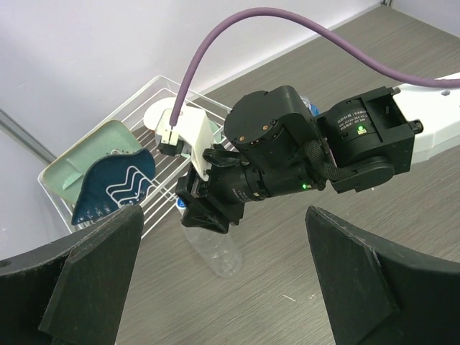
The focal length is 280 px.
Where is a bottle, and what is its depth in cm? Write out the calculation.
Position in the image: (218, 249)
Opposite edges: (201, 256), (228, 233)
Size in pixels = √((228 − 201)² + (256 − 233)²) = 35 px
Real size ≈ 6.8 cm
Depth = focal length × real size ÷ size in pixels = 280 × 6.8 ÷ 35 = 54.4 cm
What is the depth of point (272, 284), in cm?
51.7
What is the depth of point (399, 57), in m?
0.778
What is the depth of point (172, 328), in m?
0.510
